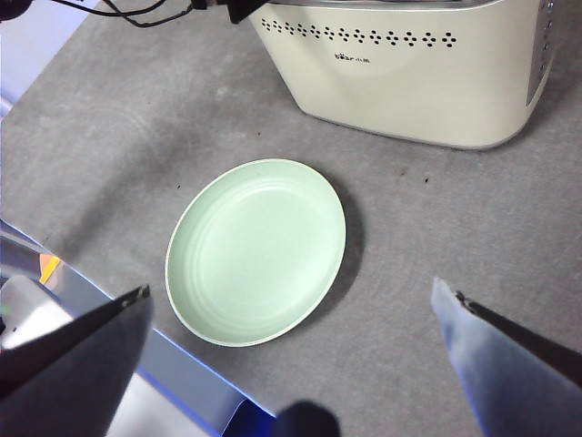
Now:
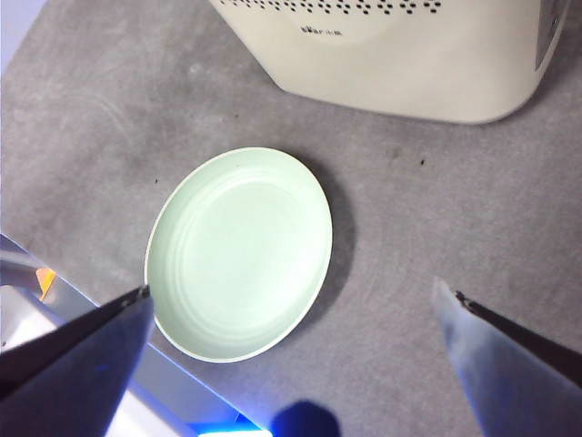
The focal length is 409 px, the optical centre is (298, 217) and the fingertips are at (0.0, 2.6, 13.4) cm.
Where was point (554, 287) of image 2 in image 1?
[539, 288]
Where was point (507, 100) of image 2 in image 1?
[502, 130]
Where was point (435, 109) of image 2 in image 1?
[440, 133]
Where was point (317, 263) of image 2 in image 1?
[329, 263]
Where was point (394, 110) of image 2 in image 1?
[404, 133]
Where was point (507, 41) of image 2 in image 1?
[506, 77]
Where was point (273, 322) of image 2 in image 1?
[285, 313]
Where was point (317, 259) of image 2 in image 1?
[330, 259]
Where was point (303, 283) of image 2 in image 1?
[315, 280]
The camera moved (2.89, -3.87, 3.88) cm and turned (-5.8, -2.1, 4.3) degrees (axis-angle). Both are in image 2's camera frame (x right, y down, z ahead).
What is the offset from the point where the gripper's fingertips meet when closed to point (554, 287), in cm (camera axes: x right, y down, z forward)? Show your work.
In image 1: (539, 288)
Lens distortion: small
Corrected for the turn = (539, 288) rotated by (5.8, 2.1, -4.3) degrees = (560, 228)
Shift in y = 228 - 287 = -59 px
Pixels from centre = 228 - 217 = 11 px
Depth = (focal length * move down - pixels from centre * move ahead) / shift = (409 * (-3.87) - 11 * 3.88) / (-59) = (-1582.83 - 42.68) / (-59) = -1625.51 / (-59) = 27.6 cm
Right of the camera = (x - centre x) * depth / focal length = (554 - 298) * 27.6 / 409 = 17.3 cm
Down from the camera = (y - centre y) * depth / focal length = (287 - 217) * 27.6 / 409 = 4.7 cm
Offset = (right, down, depth) - fingertips = (17.3, 4.7, 27.6) - (0.0, 2.6, 13.4) = (17.3, 2.1, 14.2) cm
If I closed now, would that point be between the fingertips? no
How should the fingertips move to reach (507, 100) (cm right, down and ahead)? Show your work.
In image 1: (502, 130)
Lens distortion: small
Corrected for the turn = (502, 130) rotated by (5.8, 2.1, -4.3) degrees = (518, 67)
Shift in y = 67 - 100 = -33 px
Pixels from centre = 67 - 217 = -150 px
Depth = (focal length * move down - pixels from centre * move ahead) / shift = (409 * (-3.87) - (-150) * 3.88) / (-33) = (-1582.83 - (-582)) / (-33) = -1000.83 / (-33) = 30.3 cm
Right of the camera = (x - centre x) * depth / focal length = (507 - 298) * 30.3 / 409 = 15.5 cm
Down from the camera = (y - centre y) * depth / focal length = (100 - 217) * 30.3 / 409 = -8.7 cm
Offset = (right, down, depth) - fingertips = (15.5, -8.7, 30.3) - (0.0, 2.6, 13.4) = (15.5, -11.3, 16.9) cm
If I closed now, would that point be between the fingertips? no
